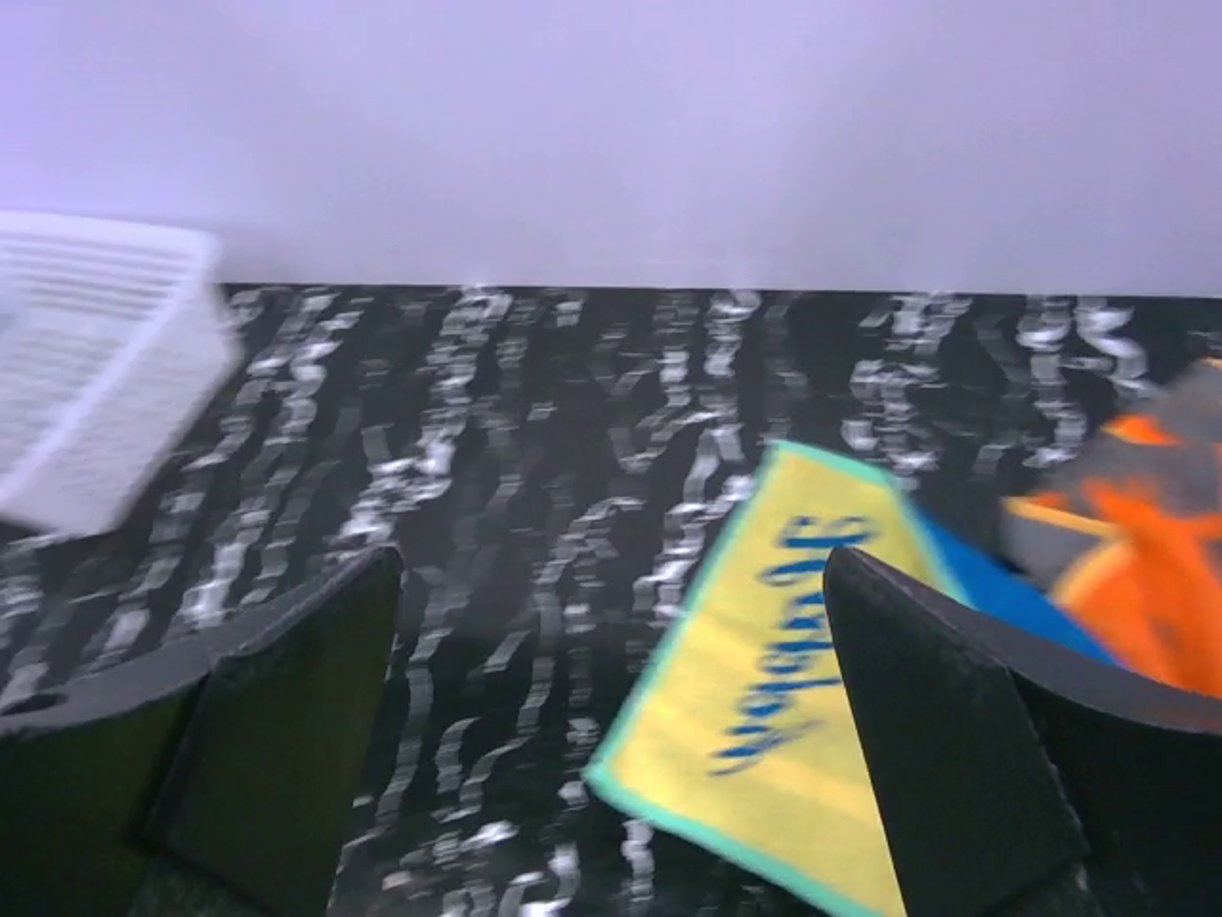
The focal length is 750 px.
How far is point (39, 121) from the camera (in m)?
0.583
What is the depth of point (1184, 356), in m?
0.484
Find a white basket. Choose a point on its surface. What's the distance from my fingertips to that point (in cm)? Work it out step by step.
Where the fingertips would meet: at (609, 564), depth ~ 14.9 cm
White basket: at (107, 421), depth ~ 51.0 cm
Ahead = object depth - fingertip depth = 51.0 - 14.9 = 36.1 cm
Right of the fingertips ~ -35.1 cm
Down from the fingertips ~ -5.1 cm
Distance = sqrt(ahead**2 + right**2 + down**2) = sqrt(36.1**2 + (-35.1)**2 + (-5.1)**2) = 50.6 cm
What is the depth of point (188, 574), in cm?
52.4
